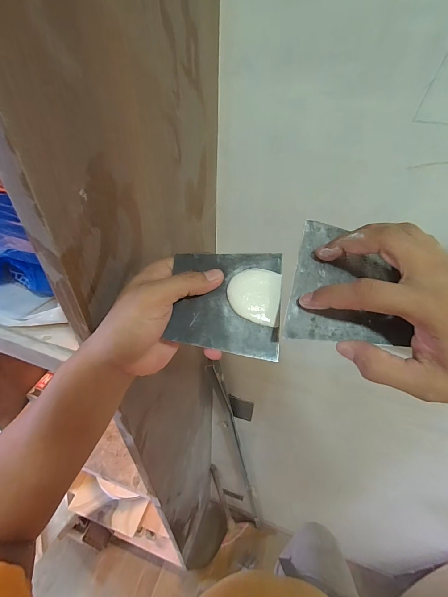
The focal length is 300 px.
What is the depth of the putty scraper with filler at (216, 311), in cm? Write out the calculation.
Opposite edges: (163, 333), (278, 333)
Real span ~ 10.1 cm
Span in the image = 278 - 163 = 115 px
Distance from the camera = focal length * real span / span in the image = 300 * 10.1 / 115 = 26.3 cm
